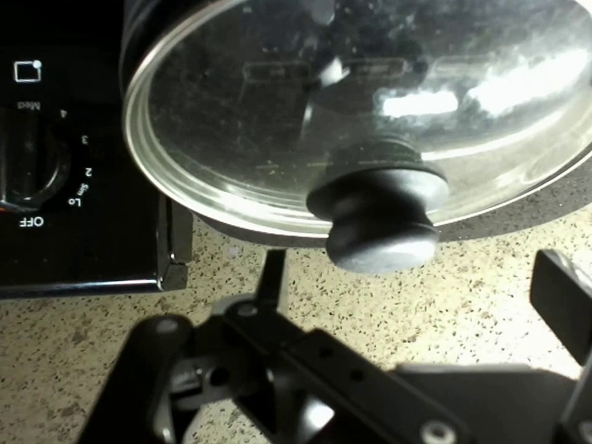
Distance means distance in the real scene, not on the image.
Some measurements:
The distance of the spot at (406,48) from the spot at (19,352) is about 36.5 centimeters.
When the spot at (28,324) and the spot at (148,250) are compared by camera distance, the farther is the spot at (28,324).
The distance between the camera and the spot at (55,122) comes out to 26.2 centimeters.
The spot at (406,48) appears at a camera distance of 13.3 centimeters.
The picture puts the spot at (19,352) at a depth of 36.0 centimeters.
Relative to the camera, the spot at (240,384) sits at a depth of 11.8 centimeters.
The spot at (445,146) has a depth from the camera of 17.5 centimeters.
